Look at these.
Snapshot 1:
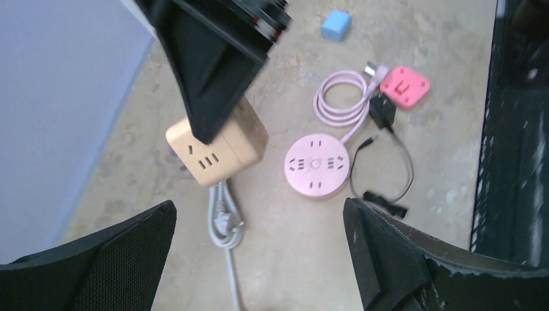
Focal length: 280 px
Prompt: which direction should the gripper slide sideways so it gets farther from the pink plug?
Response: Left

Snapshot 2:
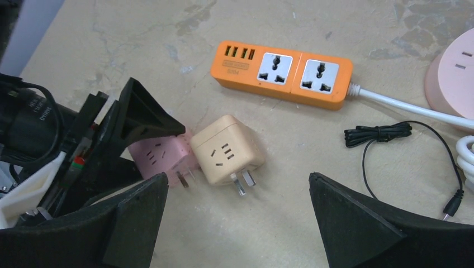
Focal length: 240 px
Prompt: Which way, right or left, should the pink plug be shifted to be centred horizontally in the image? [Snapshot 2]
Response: Right

